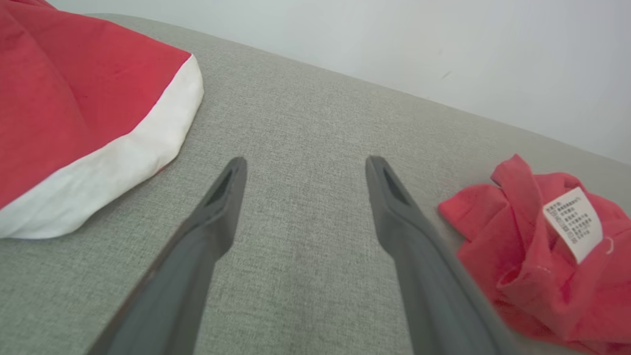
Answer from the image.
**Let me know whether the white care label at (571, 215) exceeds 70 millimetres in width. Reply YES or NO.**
NO.

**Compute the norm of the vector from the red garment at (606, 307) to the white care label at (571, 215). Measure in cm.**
~5.1 centimetres.

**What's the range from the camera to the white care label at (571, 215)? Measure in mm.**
~159 millimetres.

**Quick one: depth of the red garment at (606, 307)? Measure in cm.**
~14.9 centimetres.

